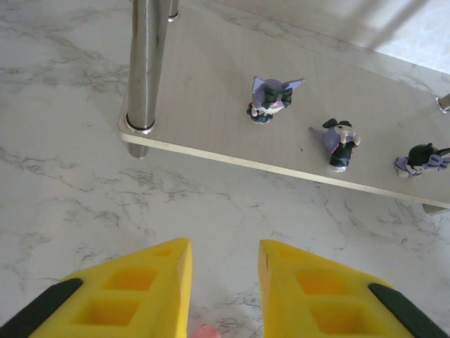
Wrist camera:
Q1. Along the camera's left-right direction, which way would the purple-and-white figurine at (424, 158) have to move to get farther from the purple figurine at (339, 139): left or right?
A1. right

Q2. To close the horizontal gap between the purple-and-white figurine at (424, 158) and the gripper by moving only the gripper, should it be shifted left or right?
A2. right

